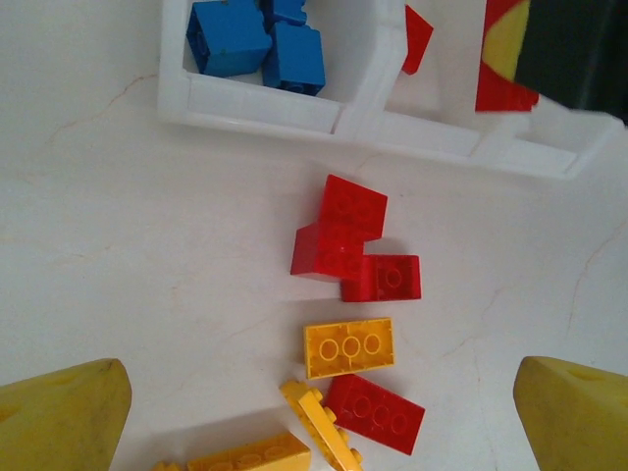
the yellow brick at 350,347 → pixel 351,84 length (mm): 164
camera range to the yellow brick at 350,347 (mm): 246
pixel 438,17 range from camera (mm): 342
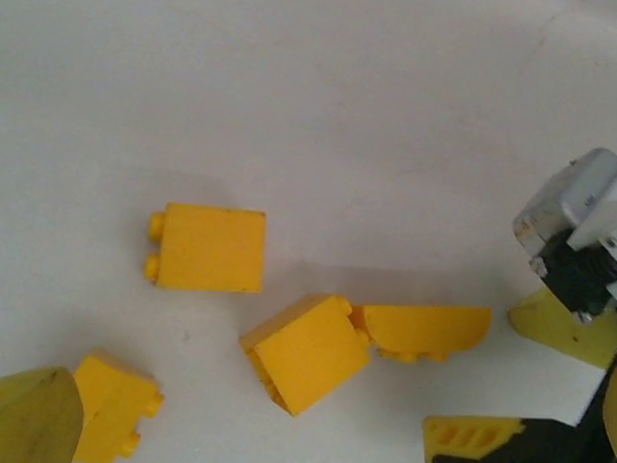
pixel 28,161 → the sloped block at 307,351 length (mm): 133
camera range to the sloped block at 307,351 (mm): 206
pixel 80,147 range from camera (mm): 218
